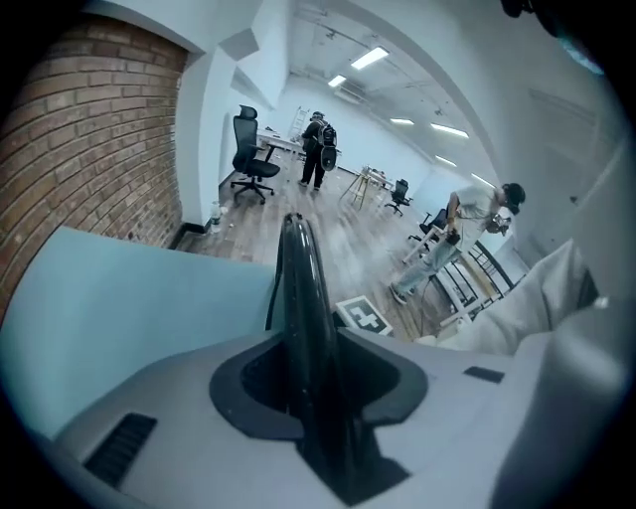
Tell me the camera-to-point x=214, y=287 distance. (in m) The depth is 0.28 m.
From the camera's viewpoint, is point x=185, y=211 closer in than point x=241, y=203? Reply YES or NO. YES.
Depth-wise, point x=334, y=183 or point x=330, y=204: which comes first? I'd say point x=330, y=204.
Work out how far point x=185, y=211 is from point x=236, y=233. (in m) 0.52 m
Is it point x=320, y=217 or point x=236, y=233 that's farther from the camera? It would be point x=320, y=217.
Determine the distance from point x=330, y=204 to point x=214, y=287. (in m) Straight line: 2.78 m.
